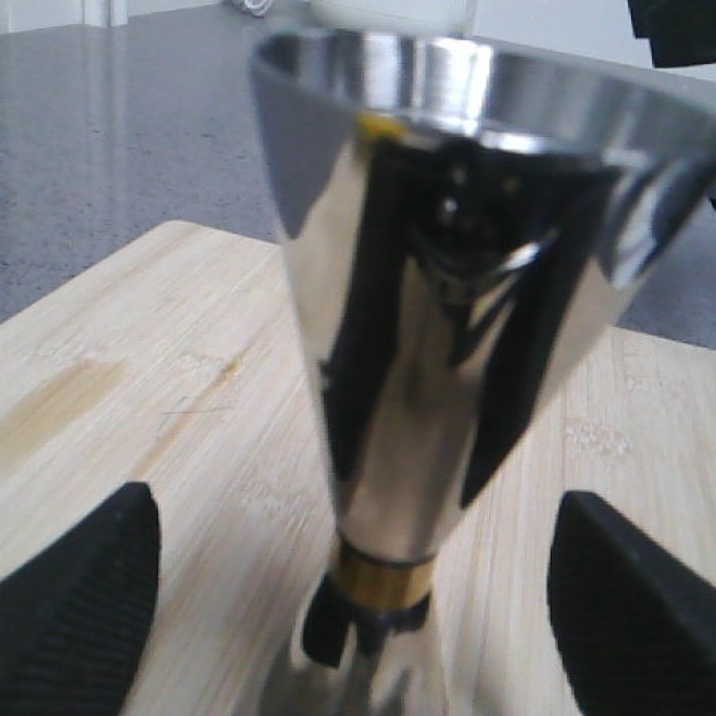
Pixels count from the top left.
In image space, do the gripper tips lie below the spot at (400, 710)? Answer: no
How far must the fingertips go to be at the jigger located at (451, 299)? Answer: 6.6 cm
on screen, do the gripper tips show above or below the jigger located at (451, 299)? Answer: below
